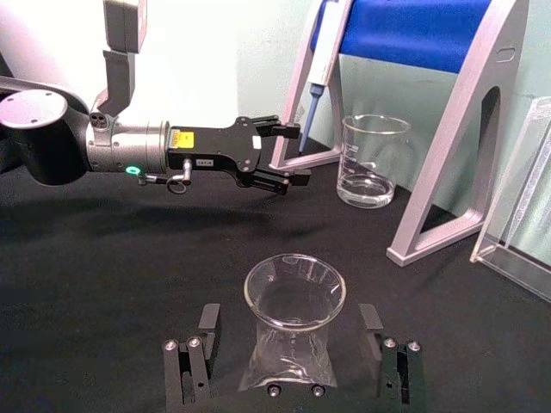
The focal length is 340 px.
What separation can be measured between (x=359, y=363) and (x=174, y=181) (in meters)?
0.241

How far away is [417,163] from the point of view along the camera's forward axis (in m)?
0.530

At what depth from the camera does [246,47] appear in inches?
36.35

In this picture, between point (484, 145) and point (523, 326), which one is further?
point (484, 145)

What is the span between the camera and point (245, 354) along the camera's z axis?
284 mm

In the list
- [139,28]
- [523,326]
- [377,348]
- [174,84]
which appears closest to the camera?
[377,348]

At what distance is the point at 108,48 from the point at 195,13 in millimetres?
765

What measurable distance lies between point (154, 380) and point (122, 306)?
93mm

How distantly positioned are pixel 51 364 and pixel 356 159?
15.96 inches

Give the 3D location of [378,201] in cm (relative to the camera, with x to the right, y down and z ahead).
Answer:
(15.3, -0.7, 49.6)

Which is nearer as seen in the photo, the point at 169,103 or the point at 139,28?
the point at 139,28

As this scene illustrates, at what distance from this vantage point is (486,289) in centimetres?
35.4

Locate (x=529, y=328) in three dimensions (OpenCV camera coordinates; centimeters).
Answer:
(23.6, 11.2, 31.0)

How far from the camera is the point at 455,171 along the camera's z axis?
0.475 meters

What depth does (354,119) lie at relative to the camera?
1.682ft

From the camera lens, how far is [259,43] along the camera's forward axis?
0.859 meters

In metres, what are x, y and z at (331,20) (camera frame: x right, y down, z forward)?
(0.076, -0.247, 0.445)

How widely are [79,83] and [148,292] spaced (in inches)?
30.58

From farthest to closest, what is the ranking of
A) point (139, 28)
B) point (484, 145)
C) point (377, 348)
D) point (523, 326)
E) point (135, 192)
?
point (135, 192)
point (484, 145)
point (523, 326)
point (139, 28)
point (377, 348)

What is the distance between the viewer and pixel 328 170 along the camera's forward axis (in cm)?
61.4

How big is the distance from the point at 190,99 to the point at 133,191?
569 mm

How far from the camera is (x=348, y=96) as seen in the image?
63.3 cm

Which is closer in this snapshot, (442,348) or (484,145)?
(442,348)
